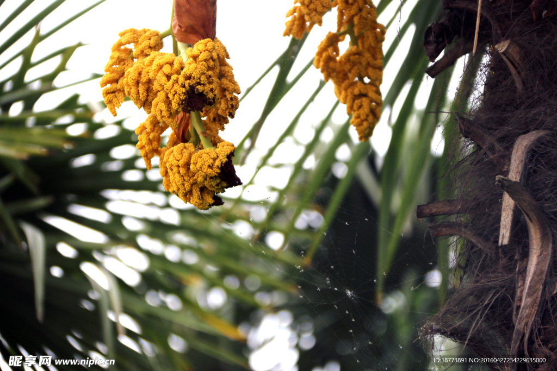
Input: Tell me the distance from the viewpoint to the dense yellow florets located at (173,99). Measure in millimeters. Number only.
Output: 789
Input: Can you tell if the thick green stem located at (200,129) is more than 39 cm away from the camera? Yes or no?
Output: yes
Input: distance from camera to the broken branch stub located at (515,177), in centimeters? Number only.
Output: 76.7
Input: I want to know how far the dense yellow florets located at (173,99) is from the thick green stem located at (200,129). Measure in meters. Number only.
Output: 0.066
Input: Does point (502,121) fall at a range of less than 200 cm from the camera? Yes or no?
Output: yes
